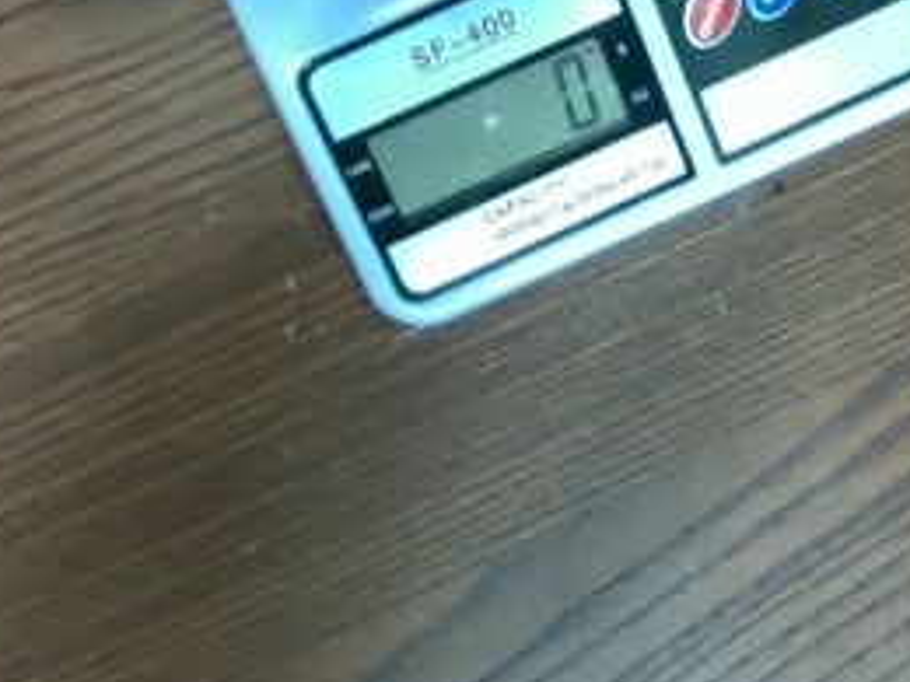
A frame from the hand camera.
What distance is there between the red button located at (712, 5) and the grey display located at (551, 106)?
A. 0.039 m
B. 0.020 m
A.

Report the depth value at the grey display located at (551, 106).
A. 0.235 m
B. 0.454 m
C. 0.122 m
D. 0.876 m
A.

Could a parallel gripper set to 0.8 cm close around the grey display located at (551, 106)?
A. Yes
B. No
B.

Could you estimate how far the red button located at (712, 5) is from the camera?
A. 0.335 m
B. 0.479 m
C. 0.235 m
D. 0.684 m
C.

